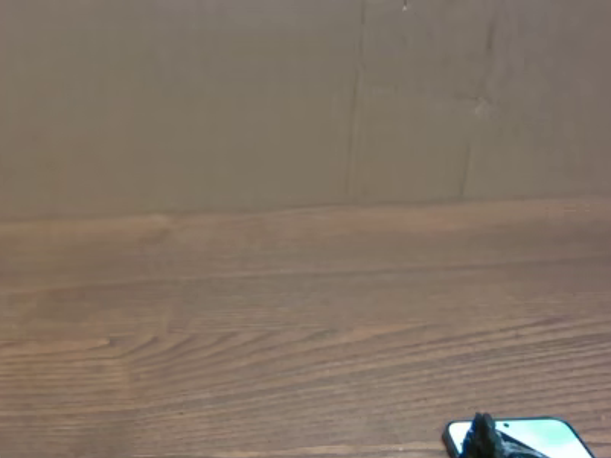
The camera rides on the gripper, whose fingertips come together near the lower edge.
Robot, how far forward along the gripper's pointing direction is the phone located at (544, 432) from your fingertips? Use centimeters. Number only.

15.1

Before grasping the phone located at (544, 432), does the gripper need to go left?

No.

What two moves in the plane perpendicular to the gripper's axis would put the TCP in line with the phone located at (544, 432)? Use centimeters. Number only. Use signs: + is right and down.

[18.6, 14.0]

